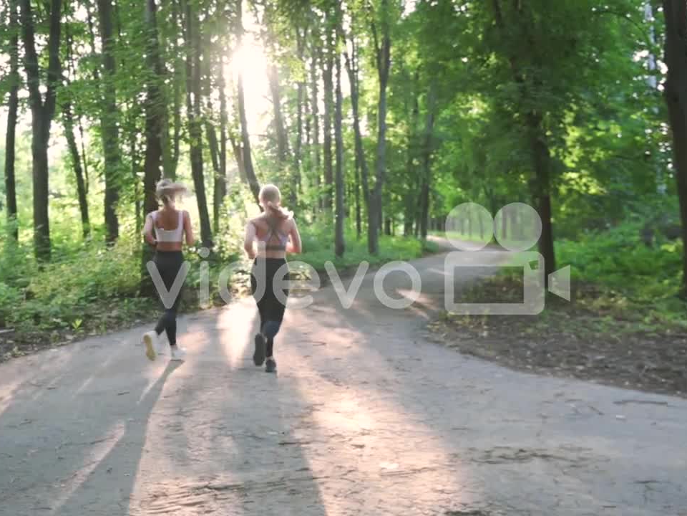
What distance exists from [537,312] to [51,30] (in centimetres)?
1364

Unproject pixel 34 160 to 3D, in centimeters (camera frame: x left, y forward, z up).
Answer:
(788, 1593, 249)

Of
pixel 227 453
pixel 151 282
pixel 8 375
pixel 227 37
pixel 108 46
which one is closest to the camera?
pixel 227 453

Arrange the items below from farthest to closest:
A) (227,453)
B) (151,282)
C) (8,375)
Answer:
(151,282) → (8,375) → (227,453)

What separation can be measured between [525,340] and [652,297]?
16.1 feet

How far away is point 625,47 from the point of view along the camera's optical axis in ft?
49.4

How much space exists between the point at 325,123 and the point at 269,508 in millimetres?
25774

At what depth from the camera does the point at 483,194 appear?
1679 inches

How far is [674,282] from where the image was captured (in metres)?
13.8

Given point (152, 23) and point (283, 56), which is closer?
point (152, 23)

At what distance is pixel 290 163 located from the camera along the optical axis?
25.1 m

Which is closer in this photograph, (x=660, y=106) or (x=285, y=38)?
(x=660, y=106)

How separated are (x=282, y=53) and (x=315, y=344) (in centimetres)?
1153

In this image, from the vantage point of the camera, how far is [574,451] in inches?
171

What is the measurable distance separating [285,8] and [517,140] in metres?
5.99

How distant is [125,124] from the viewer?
13.4 meters

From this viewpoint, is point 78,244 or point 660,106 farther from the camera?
point 78,244

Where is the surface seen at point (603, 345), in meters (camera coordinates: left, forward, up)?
(-3.61, 8.46, -1.21)

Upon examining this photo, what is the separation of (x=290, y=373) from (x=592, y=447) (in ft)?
11.6

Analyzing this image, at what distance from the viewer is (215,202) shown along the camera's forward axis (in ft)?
67.8

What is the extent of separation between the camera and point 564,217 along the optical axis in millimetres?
16467

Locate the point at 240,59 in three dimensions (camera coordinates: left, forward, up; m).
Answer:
(3.18, 19.18, 6.15)

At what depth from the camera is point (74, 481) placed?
396cm
